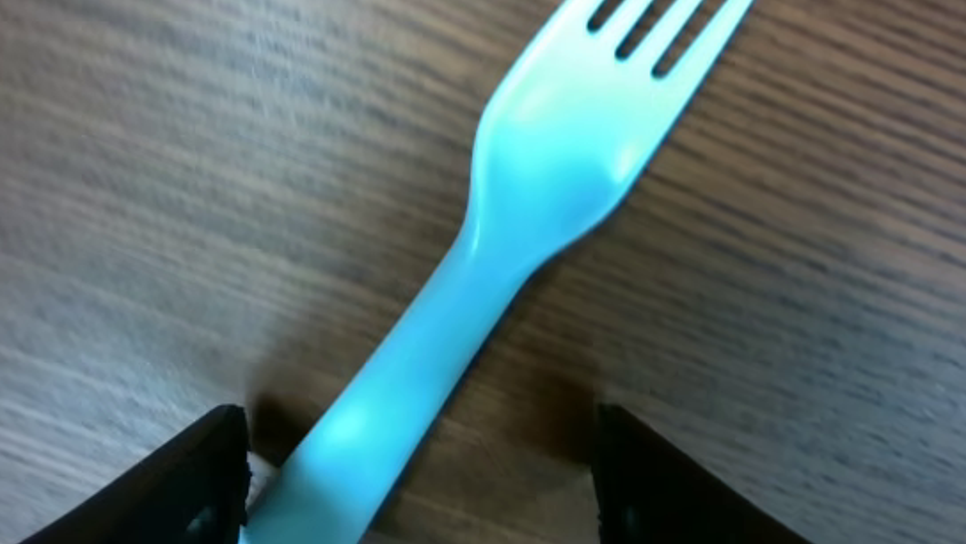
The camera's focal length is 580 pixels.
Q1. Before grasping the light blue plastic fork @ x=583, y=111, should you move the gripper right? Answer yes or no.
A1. Yes.

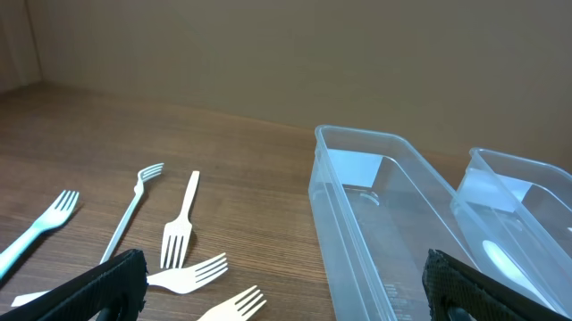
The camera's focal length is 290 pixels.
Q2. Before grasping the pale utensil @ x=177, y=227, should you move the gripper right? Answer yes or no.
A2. No.

